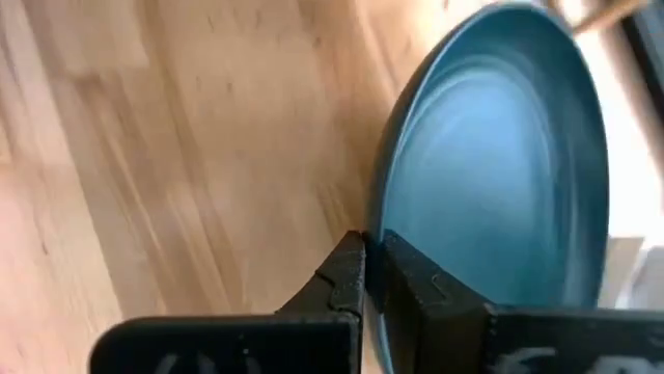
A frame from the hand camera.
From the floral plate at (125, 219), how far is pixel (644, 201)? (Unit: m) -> no floral plate in this image
